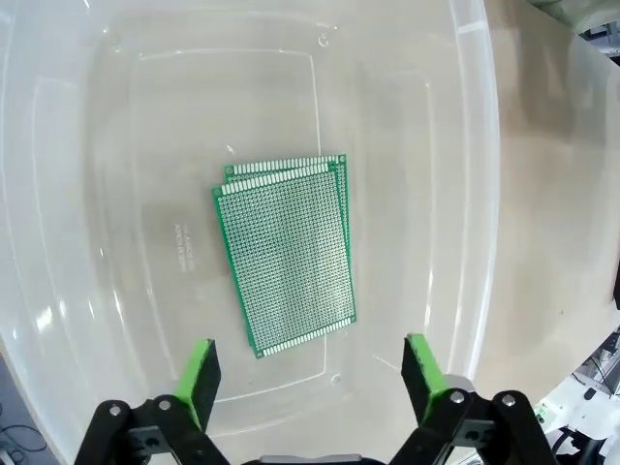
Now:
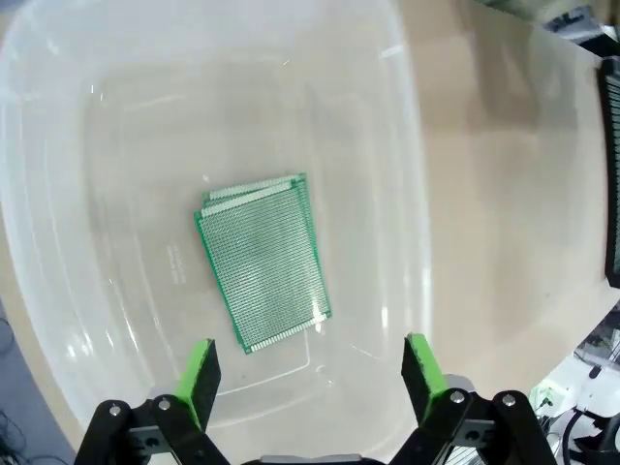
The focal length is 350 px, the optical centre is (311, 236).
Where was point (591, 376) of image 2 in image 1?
[586, 397]
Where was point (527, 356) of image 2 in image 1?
[535, 372]
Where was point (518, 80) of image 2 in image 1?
[558, 87]
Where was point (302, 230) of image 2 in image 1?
[335, 221]
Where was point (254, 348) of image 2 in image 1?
[266, 352]
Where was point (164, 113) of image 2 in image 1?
[188, 68]
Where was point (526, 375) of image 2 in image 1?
[531, 392]
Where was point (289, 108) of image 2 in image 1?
[333, 79]
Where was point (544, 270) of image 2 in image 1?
[563, 286]
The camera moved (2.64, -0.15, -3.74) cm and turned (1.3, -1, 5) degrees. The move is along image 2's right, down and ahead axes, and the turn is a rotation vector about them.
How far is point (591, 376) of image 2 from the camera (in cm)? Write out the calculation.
Match in image 1: (586, 397)
Lens distortion: too large to triangulate
Depth by eye ≈ 62.8 cm
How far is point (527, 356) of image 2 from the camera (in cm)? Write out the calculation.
Match in image 1: (535, 372)
Lens distortion: too large to triangulate
Depth by eye ≈ 45.3 cm
